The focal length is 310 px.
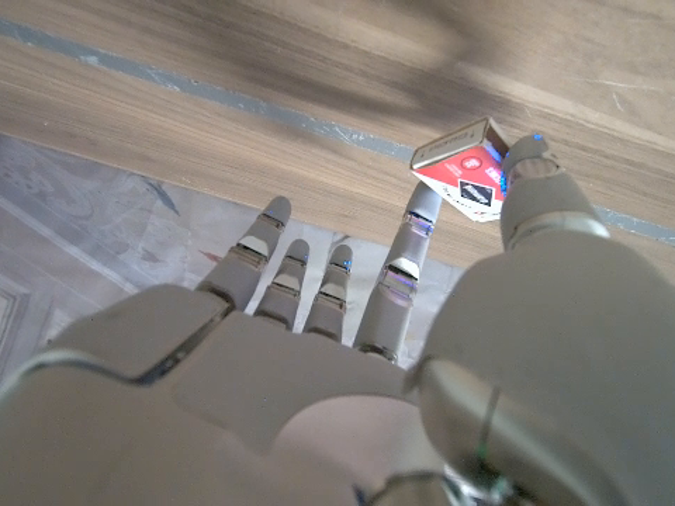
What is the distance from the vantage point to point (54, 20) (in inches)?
7.30

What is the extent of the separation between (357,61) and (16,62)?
0.269 m

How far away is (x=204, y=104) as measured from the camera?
9.07 inches

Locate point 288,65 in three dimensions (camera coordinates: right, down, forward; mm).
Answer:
(-26, -93, 172)

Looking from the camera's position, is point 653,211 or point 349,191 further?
point 349,191

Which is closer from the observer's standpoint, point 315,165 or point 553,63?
point 553,63

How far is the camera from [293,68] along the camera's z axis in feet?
0.568

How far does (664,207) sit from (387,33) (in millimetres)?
217

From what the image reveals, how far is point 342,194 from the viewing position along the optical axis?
0.326 m

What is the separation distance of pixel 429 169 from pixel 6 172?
0.572 m

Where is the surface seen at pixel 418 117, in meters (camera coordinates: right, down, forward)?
(0.048, -0.073, 0.186)

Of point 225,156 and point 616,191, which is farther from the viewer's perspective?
point 225,156

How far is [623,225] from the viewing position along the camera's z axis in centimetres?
24.4

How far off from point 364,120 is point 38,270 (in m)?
0.476

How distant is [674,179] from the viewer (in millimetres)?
180

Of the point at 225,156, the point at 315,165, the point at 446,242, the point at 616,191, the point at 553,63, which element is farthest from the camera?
the point at 446,242

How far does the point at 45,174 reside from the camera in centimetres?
43.3

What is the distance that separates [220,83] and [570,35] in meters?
0.184

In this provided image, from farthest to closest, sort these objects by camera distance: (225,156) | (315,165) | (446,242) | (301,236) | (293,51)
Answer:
(301,236)
(446,242)
(225,156)
(315,165)
(293,51)

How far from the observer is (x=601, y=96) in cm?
14.1

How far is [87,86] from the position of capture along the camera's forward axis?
9.73 inches

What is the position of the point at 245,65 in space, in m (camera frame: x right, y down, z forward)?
(-0.052, -0.098, 0.180)

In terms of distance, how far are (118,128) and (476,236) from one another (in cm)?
38.1
